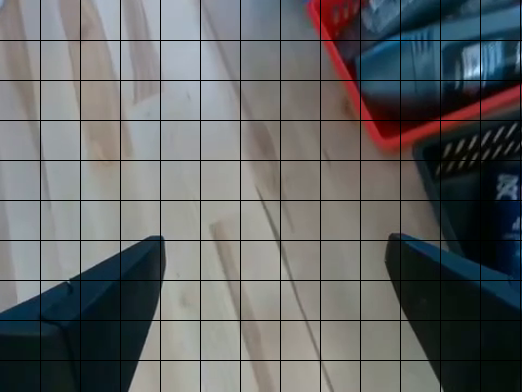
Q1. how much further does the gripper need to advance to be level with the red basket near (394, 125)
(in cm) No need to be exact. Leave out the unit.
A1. 13

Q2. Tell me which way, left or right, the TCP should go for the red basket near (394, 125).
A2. right

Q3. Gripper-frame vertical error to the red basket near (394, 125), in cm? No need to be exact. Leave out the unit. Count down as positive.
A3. -2

